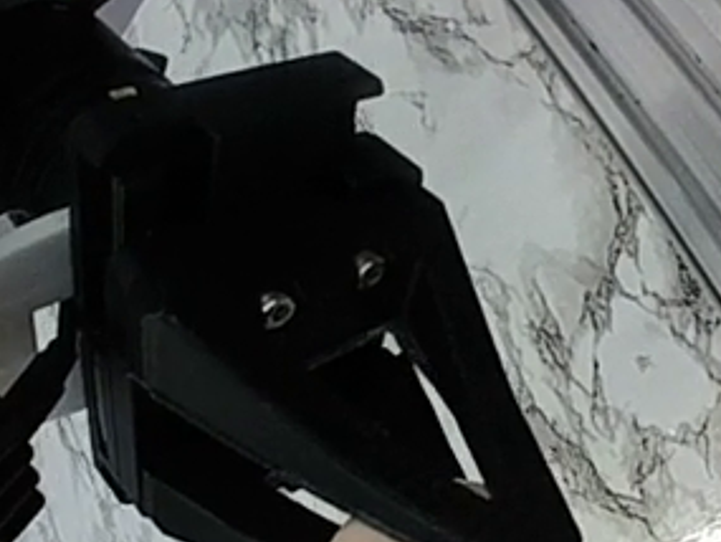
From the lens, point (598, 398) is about 13 inches away.
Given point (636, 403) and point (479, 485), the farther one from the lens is point (636, 403).
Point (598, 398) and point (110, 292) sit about 9 inches from each other.
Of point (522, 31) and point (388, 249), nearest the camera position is point (388, 249).
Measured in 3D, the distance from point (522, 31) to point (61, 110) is 9 inches.
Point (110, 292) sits 6 inches from the camera.
